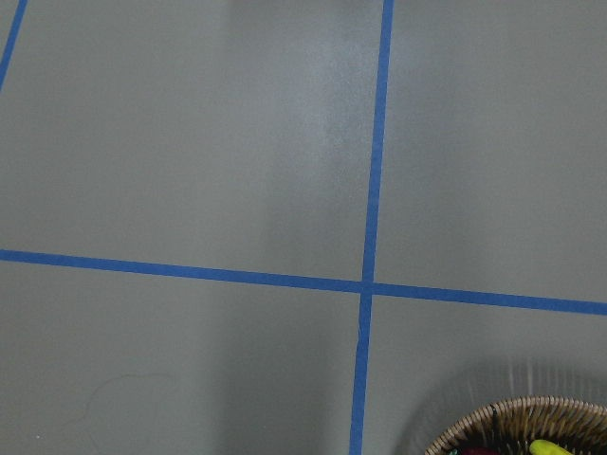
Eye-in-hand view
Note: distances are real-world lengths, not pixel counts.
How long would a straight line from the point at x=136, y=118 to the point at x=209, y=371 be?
Approximately 22.4 cm
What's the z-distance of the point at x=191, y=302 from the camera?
Approximately 35.9 cm
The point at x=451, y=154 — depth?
Approximately 37.3 cm
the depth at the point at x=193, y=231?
Approximately 36.8 cm
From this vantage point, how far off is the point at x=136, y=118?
Approximately 38.3 cm
